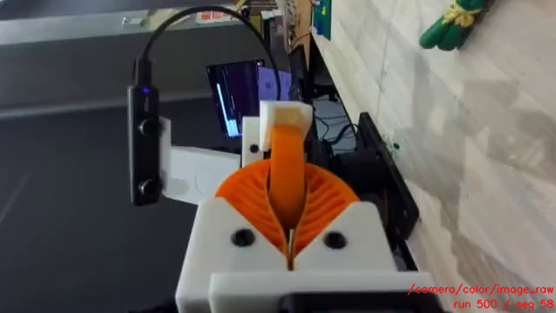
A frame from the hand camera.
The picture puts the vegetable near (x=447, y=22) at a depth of 0.25 m.
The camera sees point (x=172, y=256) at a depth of 2.04 m.
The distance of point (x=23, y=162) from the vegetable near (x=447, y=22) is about 3.39 m.
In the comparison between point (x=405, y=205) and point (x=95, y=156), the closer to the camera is point (x=405, y=205).
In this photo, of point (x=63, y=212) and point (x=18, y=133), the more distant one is point (x=18, y=133).
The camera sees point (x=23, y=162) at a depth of 2.71 m.
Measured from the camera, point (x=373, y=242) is 0.14 m away.
